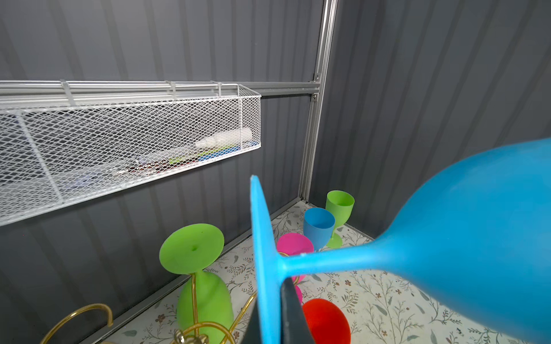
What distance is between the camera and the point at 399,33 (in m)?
0.532

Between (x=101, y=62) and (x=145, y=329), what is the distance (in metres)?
0.504

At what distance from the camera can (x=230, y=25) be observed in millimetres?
426

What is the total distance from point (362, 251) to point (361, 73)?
67.5 centimetres

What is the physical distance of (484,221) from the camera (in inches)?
2.89

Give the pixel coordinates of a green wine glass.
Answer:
(205, 297)

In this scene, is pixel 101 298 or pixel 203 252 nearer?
pixel 203 252

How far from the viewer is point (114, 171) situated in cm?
27.5

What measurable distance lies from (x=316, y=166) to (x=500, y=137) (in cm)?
53.7

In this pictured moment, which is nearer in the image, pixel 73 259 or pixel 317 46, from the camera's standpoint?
pixel 73 259

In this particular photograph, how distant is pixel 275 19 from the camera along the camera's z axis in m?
0.509

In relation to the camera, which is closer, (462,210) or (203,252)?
(462,210)

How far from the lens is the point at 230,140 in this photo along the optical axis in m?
0.412

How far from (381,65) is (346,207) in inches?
16.30

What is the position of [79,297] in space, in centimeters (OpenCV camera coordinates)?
(-39.9, 23.8, 39.0)

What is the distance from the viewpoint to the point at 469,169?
0.088 metres

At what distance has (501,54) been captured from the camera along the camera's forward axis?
0.423 m

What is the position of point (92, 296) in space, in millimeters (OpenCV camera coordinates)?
(-389, 247, 407)
